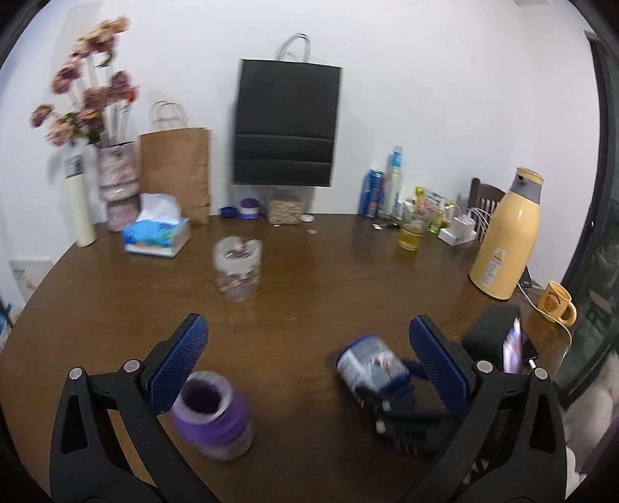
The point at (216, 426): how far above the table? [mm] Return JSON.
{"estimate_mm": 87}

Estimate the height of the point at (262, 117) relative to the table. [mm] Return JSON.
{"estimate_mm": 289}

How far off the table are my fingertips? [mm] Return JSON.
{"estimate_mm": 170}

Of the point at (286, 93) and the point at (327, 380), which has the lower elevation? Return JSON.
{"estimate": "point at (327, 380)"}

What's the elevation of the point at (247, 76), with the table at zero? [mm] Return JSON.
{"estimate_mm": 394}

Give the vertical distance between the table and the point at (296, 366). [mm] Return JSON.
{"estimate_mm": 0}

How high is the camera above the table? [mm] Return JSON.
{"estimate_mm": 260}

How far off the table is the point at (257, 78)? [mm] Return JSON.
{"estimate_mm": 389}

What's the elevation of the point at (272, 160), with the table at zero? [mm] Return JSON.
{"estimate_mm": 182}

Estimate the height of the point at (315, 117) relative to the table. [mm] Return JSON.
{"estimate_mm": 301}

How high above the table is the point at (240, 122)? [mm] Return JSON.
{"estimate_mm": 275}

